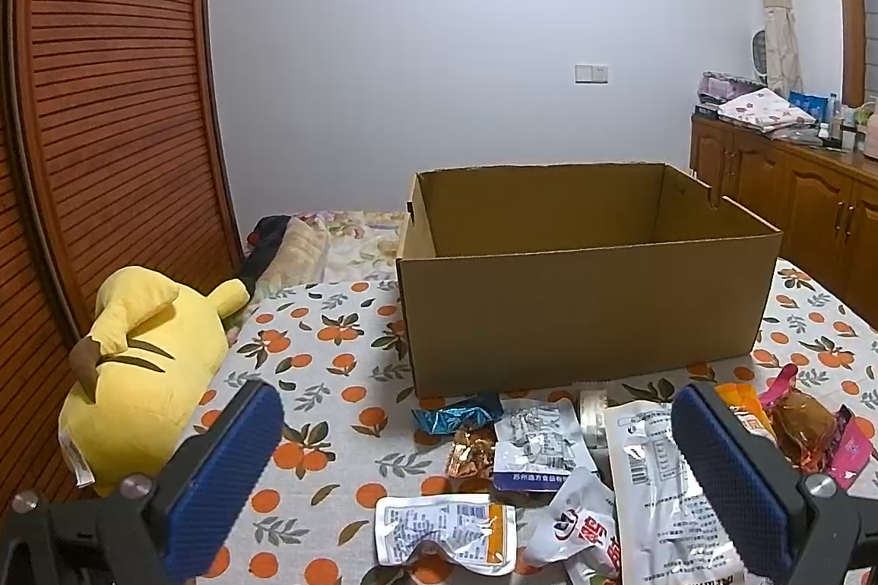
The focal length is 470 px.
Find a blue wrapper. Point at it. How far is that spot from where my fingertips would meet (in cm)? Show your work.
Where the fingertips would meet: pixel (478, 371), depth ≈ 13.1 cm
Blue wrapper: pixel (476, 412), depth ≈ 31.8 cm
Ahead = object depth - fingertip depth = 31.8 - 13.1 = 18.7 cm
Right of the fingertips ≈ -0.2 cm
Down from the fingertips ≈ 8.1 cm
Total distance = sqrt(ahead^2 + right^2 + down^2) = sqrt(18.7^2 + (-0.2)^2 + 8.1^2) = 20.4 cm
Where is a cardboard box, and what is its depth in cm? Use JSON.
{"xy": [556, 275], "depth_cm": 31.5}
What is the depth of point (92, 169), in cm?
62.5
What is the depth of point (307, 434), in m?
0.32
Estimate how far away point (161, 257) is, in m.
0.87
